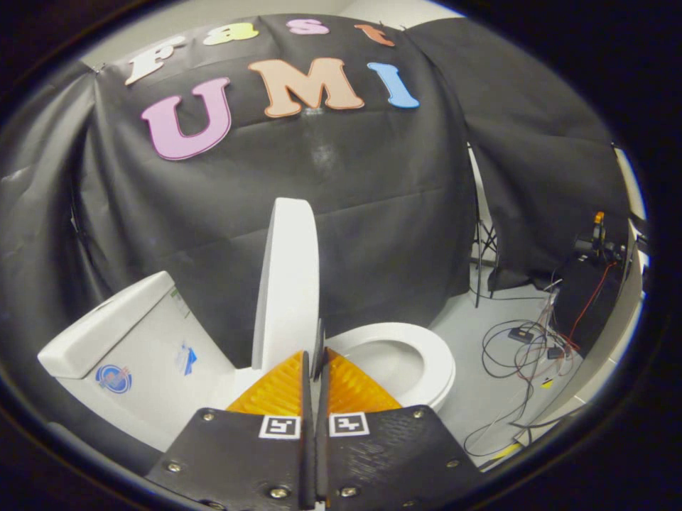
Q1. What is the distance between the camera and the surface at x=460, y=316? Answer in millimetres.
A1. 1021 mm

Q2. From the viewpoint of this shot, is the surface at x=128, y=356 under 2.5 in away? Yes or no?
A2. no

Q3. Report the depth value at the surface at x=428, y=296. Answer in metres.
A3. 0.92 m

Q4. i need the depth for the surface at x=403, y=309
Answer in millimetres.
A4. 876 mm

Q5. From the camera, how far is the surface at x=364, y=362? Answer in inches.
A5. 20 in

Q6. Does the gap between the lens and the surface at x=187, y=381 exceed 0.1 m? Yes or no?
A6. yes

